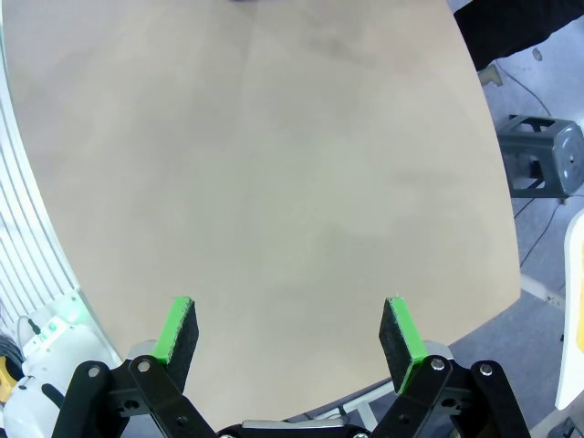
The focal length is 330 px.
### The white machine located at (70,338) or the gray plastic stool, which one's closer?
That would be the white machine.

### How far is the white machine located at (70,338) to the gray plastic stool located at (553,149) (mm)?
Close to 1487 millimetres.

